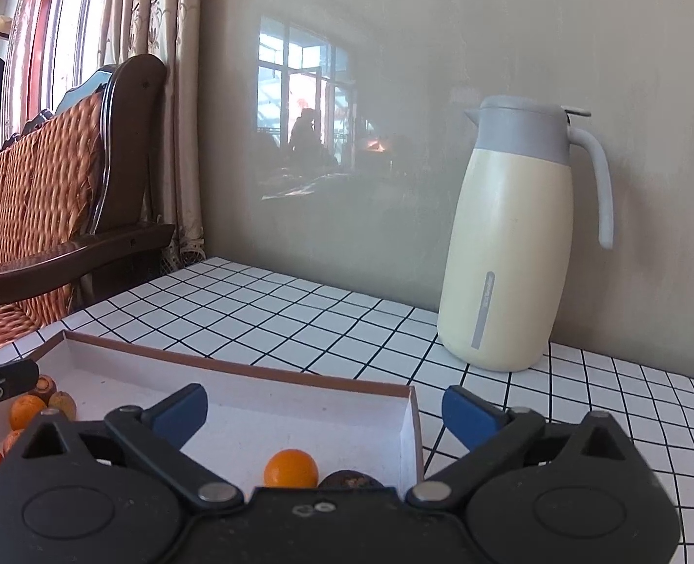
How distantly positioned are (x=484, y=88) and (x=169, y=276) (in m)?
0.546

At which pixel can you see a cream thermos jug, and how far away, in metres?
(510, 248), 0.313 metres

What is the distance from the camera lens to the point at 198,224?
66.3 cm

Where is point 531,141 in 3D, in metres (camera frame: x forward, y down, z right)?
(0.285, -0.129, 0.168)

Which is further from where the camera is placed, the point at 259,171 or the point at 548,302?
the point at 259,171

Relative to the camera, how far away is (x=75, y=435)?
6.1cm

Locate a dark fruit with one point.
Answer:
(351, 481)

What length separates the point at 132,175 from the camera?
0.561 meters

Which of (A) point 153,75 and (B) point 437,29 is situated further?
(A) point 153,75

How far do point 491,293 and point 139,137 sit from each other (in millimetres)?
625

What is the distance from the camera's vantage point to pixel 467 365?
1.195 ft

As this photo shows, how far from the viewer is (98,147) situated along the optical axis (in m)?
0.510

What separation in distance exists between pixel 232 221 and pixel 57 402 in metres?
0.488

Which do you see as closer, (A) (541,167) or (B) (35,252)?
(A) (541,167)

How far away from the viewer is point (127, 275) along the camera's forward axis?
0.573 m

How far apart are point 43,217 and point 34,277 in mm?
365

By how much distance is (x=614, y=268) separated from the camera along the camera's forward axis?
37.9 cm

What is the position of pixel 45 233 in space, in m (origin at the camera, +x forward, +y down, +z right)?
(0.591, -0.118, -0.654)

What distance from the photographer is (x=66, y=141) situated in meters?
0.561
